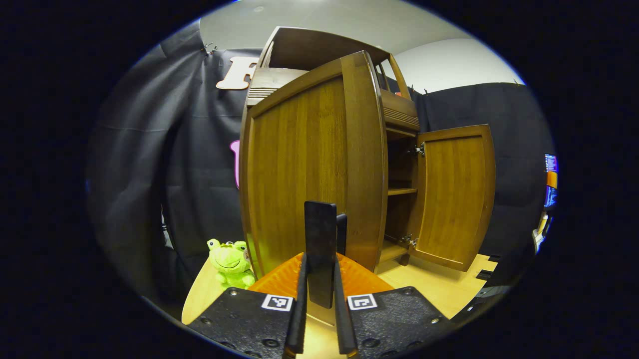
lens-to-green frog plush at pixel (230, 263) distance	34.8 cm
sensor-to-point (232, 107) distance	59.2 cm
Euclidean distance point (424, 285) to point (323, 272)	54.1 cm
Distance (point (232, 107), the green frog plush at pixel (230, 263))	71.5 cm
